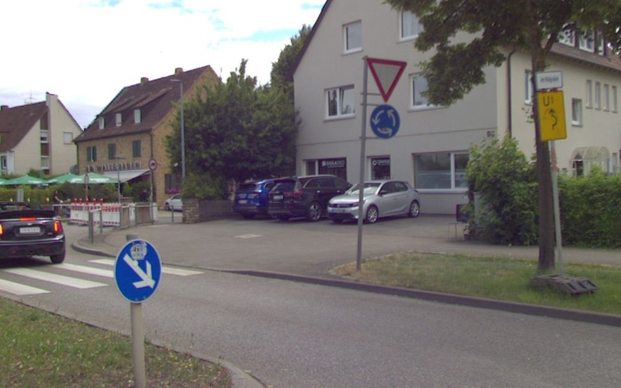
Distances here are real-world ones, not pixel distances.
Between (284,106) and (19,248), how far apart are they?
17350 mm

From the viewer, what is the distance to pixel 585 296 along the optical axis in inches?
303

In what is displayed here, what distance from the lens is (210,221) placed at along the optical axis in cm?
2423

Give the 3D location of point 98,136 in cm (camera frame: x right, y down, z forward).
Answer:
(-1955, -517, 5554)

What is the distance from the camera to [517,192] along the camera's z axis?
13.9 meters

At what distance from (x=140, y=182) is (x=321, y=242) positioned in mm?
35781

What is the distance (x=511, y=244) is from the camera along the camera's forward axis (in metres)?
13.4

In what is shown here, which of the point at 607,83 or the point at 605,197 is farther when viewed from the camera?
the point at 607,83

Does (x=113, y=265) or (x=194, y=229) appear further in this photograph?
(x=194, y=229)

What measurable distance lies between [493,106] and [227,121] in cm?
1107

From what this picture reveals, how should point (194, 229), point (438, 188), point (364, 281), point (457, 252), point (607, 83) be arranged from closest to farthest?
point (364, 281), point (457, 252), point (194, 229), point (438, 188), point (607, 83)

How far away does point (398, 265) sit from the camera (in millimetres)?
10472

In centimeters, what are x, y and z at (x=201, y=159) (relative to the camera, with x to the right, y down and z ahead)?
(-479, -149, 2666)

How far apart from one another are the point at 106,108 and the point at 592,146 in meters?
45.1

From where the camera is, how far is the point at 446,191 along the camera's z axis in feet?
78.2

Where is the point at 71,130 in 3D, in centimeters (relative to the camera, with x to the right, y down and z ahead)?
(-2699, -702, 6786)

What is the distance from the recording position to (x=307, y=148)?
29029mm

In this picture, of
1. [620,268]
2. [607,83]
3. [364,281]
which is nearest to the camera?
[364,281]

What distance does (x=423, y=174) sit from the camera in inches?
977

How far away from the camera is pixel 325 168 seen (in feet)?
94.7

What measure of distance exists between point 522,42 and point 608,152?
63.2 feet

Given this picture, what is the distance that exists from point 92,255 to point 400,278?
8490mm
